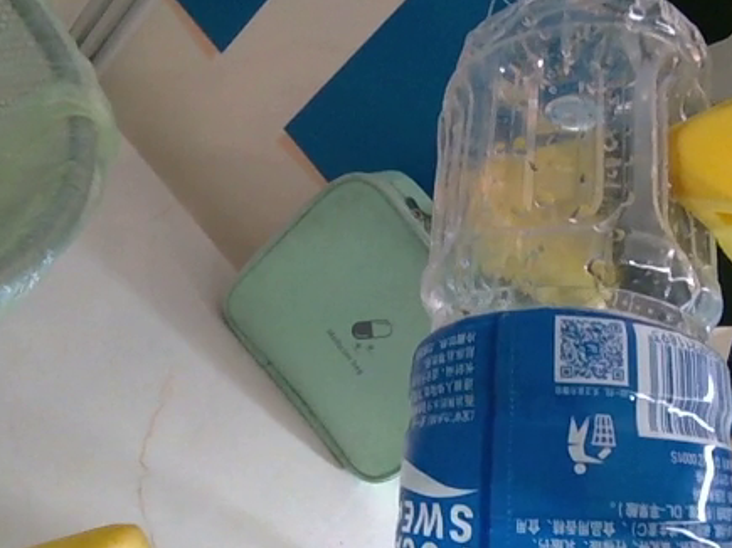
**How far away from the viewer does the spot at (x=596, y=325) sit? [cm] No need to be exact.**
10 centimeters

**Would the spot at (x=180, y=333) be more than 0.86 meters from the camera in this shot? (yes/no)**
no

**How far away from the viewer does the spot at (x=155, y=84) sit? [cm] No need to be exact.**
83 centimeters

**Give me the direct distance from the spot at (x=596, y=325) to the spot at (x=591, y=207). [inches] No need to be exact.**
1 inch

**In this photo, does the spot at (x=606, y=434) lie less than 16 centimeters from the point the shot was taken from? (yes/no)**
yes

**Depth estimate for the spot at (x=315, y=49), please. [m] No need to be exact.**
0.75 meters

